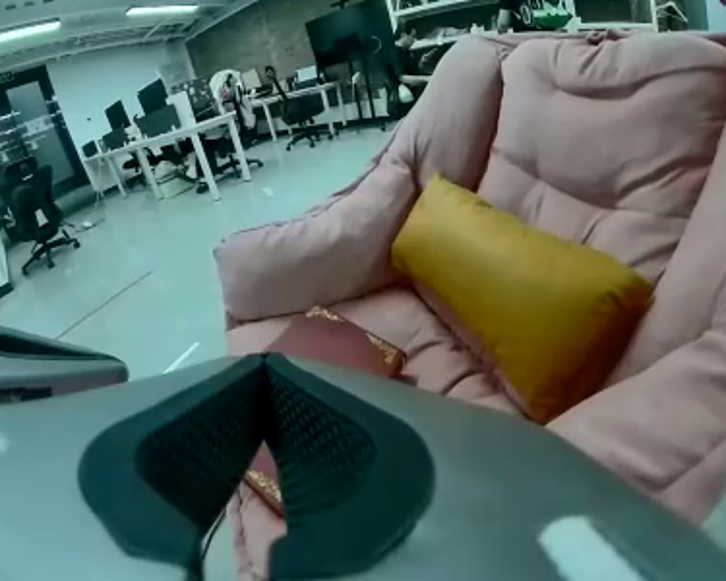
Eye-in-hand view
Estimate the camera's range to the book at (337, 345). That's 45.4 cm.
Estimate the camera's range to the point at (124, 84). That's 298.4 cm.
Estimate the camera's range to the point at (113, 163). That's 287.7 cm.
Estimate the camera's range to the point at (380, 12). That's 257.3 cm.
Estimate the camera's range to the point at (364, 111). That's 354.6 cm.
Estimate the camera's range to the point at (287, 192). That's 225.5 cm.
